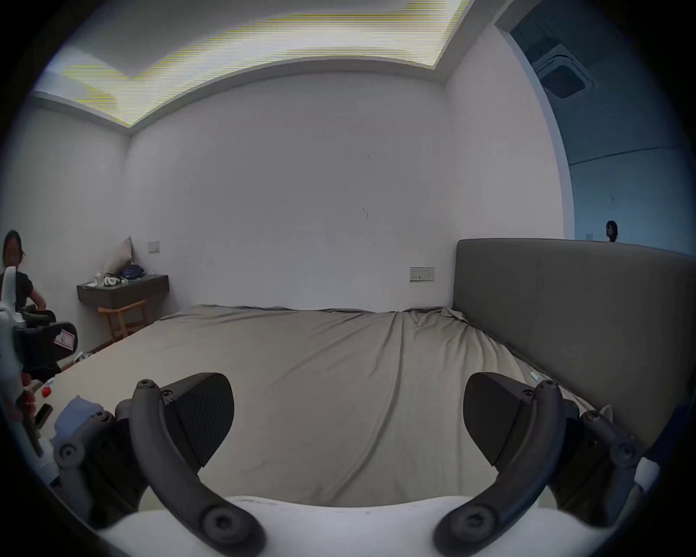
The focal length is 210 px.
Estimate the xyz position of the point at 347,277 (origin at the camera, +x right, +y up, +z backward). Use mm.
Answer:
(-5, 12, -1346)

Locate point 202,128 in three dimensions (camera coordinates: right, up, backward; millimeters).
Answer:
(-1203, 1242, -1114)

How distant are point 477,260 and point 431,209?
18.41 inches

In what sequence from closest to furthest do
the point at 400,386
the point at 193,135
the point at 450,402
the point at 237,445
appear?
1. the point at 237,445
2. the point at 450,402
3. the point at 400,386
4. the point at 193,135

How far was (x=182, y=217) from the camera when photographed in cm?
124.5

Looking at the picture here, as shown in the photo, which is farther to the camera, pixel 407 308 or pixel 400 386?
pixel 407 308

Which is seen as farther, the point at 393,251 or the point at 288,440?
the point at 393,251

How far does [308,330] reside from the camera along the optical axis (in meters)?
1.041

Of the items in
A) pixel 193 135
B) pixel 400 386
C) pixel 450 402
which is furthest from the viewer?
pixel 193 135

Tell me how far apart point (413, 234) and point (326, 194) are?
2.037 feet

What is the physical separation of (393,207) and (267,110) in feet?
3.942

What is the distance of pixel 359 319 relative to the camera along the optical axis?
121.9 centimetres

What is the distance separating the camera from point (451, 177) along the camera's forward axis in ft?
4.016

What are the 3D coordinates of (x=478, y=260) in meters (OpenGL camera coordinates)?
(0.748, 0.106, -1.031)

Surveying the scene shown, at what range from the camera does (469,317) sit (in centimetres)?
111.2

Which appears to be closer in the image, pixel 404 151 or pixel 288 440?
pixel 288 440

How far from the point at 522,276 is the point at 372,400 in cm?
77.5

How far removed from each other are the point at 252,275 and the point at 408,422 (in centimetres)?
127.7

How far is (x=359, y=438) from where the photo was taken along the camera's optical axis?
0.394 metres

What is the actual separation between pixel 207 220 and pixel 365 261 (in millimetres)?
1200

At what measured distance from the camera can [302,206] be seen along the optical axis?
1265mm

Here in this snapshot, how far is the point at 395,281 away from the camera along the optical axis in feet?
4.445

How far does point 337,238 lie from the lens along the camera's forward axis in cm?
130.4
